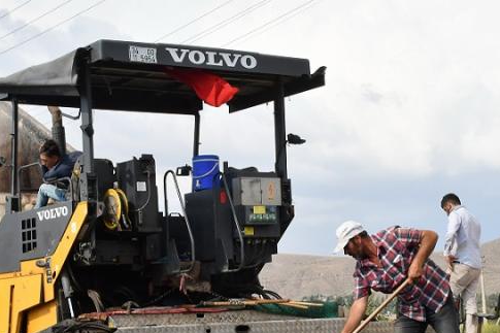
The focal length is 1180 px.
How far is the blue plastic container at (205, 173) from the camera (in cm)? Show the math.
Edge pixels: (205, 154), (205, 190)
Physical span ≈ 27.8 cm
Apparent span = 190 - 154 = 36 px
Depth = focal length * physical span / apparent span = 1180 * 27.8 / 36 = 911.2 cm
